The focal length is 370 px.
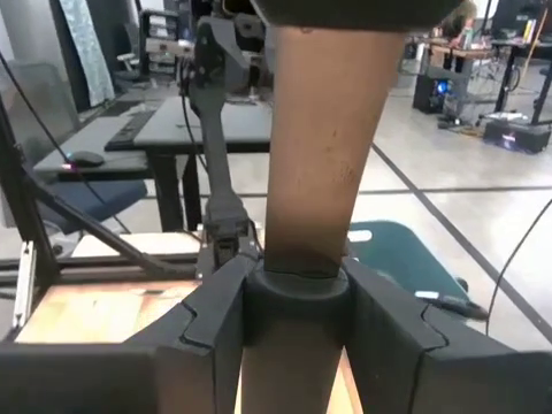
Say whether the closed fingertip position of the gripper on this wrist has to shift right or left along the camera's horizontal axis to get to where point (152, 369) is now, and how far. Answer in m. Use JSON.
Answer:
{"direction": "left", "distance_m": 0.019}

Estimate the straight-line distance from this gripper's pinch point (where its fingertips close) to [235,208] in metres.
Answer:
0.603

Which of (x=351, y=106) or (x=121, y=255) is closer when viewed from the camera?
(x=351, y=106)

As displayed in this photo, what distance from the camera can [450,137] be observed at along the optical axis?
4335 mm

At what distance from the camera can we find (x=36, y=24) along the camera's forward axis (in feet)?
14.353

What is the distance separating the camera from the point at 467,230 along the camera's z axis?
2.573 m

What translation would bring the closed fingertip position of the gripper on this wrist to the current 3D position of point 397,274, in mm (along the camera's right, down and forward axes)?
(225, 110, 612)

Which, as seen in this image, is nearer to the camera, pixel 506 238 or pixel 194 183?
pixel 194 183

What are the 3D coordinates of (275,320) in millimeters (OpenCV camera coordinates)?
(0, 26, 84)

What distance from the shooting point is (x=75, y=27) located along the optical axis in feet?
14.126

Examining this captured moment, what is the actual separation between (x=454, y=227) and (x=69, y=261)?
2.494 metres

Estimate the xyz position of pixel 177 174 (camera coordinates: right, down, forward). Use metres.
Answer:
(-0.313, -0.104, 1.176)

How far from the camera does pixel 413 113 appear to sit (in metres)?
5.285

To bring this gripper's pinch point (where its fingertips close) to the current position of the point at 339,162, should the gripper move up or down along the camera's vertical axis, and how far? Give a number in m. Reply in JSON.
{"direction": "up", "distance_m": 0.028}

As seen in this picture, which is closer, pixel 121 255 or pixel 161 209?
pixel 121 255

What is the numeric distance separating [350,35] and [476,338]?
0.183ft

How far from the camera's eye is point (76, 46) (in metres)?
4.318

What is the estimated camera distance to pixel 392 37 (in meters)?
0.064

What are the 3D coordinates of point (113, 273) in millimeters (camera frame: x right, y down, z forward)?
(-334, 135, 750)

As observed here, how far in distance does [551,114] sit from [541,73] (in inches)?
26.85

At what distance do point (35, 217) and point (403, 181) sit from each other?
3086 millimetres

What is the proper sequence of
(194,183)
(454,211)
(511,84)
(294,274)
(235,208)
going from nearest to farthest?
(294,274) < (235,208) < (194,183) < (454,211) < (511,84)

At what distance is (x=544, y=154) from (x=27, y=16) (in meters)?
5.999

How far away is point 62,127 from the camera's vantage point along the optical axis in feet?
6.599

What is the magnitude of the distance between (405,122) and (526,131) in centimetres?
139.4

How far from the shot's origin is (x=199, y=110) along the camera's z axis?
2.311 feet

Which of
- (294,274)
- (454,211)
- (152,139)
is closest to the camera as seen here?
(294,274)
